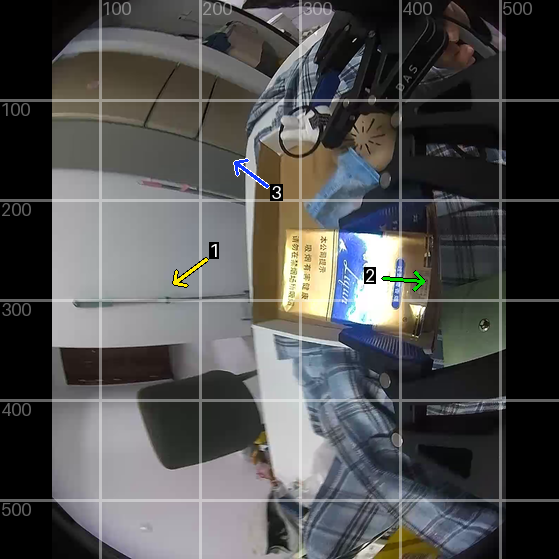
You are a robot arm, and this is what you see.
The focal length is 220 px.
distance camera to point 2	94 mm.
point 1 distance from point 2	1234 mm.
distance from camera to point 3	966 mm.
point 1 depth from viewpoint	1102 mm.
